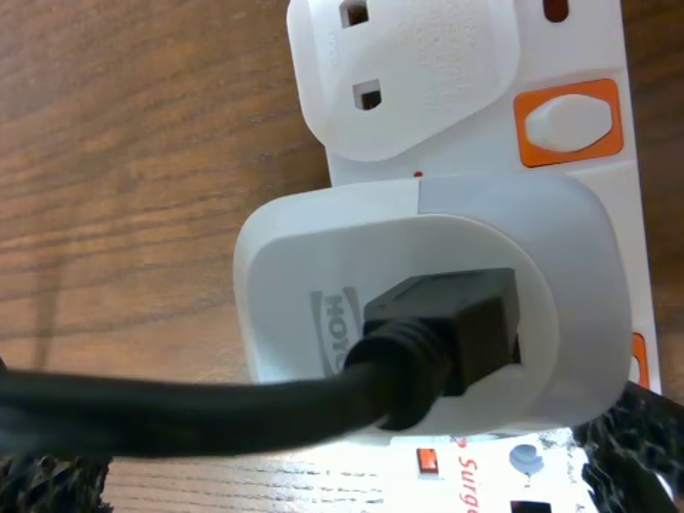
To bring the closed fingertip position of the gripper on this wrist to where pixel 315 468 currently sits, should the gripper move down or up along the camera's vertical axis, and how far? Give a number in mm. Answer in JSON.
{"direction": "down", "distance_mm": 36}

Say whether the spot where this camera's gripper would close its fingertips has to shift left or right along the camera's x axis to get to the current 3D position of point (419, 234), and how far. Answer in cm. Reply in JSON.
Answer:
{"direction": "right", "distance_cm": 1.7}

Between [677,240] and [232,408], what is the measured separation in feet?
0.40

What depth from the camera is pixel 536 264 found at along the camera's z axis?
69 millimetres

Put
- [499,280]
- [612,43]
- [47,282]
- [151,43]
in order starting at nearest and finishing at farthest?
[499,280]
[612,43]
[151,43]
[47,282]

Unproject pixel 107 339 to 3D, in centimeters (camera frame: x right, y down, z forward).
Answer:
(-9.0, 3.2, 17.3)

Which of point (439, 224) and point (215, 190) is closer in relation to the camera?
point (439, 224)

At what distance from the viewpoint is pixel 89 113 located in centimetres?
16.1

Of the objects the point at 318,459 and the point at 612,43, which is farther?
the point at 318,459

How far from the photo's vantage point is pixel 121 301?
0.553 ft

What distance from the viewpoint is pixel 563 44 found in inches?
3.74

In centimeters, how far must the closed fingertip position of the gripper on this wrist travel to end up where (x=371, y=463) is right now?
6.3

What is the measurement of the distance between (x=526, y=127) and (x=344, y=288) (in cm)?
5.3

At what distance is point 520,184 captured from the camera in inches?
2.94

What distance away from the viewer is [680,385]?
0.12 meters

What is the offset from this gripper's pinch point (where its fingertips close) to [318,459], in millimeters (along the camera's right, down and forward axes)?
(-4, 33, 59)

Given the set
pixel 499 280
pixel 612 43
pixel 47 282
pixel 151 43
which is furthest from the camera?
pixel 47 282

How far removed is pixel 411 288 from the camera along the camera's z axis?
0.06 metres

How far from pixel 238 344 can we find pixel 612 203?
0.379ft

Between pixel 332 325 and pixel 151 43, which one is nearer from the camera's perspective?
pixel 332 325

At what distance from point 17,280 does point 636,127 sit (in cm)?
21.9

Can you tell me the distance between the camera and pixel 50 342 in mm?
182

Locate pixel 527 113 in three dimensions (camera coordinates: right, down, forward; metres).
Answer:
(0.038, -0.030, 0.097)

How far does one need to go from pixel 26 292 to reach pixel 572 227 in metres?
0.20

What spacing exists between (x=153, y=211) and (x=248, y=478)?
0.10 m

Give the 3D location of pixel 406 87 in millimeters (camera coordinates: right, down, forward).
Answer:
(14, -37, 100)

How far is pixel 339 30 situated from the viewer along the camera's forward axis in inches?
4.04
